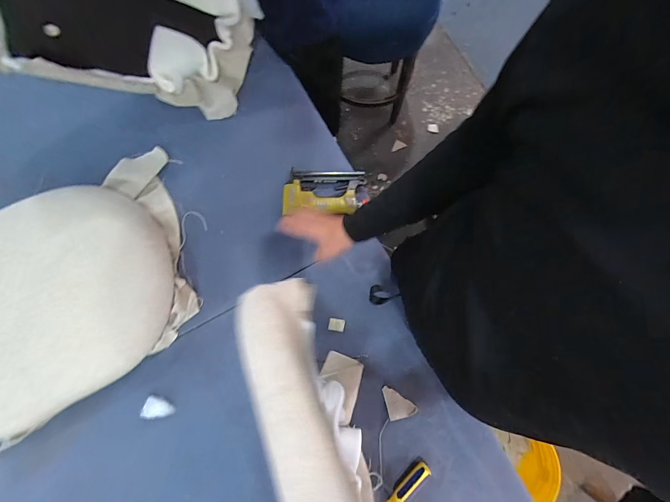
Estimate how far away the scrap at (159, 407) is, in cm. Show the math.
Edge pixels: (140, 410), (175, 410)
Physical span: about 7.5 cm
Span in the image = 175 - 140 = 35 px
Focal length: about 310 px
Distance = focal length * physical span / span in the image = 310 * 7.5 / 35 = 66.4 cm
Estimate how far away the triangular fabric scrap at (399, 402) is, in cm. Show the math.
Edge pixels: (385, 385), (395, 421)
Physical span: about 8.2 cm
Span in the image = sqrt((395 - 385)^2 + (421 - 385)^2) = 37 px
Distance = focal length * physical span / span in the image = 310 * 8.2 / 37 = 68.7 cm
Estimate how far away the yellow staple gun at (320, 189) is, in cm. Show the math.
Edge pixels: (282, 194), (368, 194)
Physical span: about 20.4 cm
Span in the image = 368 - 282 = 86 px
Distance = focal length * physical span / span in the image = 310 * 20.4 / 86 = 73.5 cm
